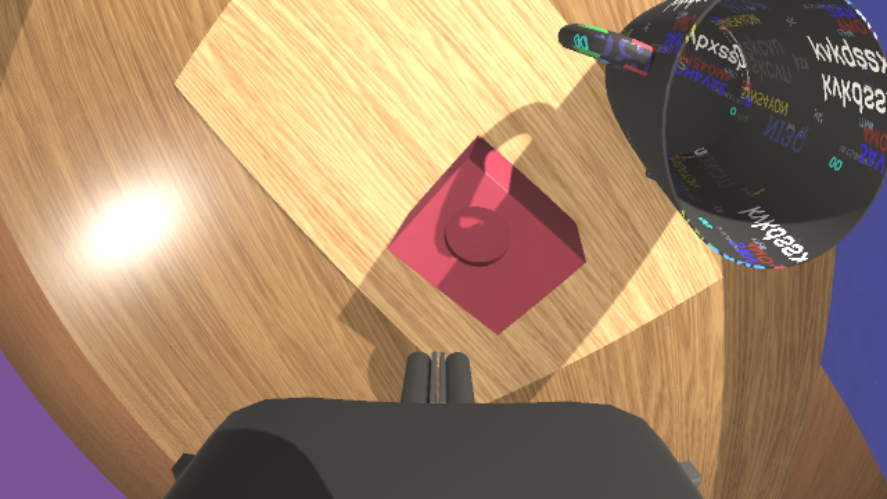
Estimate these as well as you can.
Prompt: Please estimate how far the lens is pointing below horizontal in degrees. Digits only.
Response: 61

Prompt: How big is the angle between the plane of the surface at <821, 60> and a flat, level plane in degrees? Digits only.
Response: 89

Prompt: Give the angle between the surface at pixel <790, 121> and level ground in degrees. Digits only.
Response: 87

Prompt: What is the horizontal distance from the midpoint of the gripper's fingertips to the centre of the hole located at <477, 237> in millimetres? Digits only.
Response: 13

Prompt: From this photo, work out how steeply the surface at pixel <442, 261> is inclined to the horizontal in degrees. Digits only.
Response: 0

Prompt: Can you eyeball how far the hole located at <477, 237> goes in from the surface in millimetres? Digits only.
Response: 5

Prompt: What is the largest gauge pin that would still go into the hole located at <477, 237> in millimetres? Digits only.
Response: 33

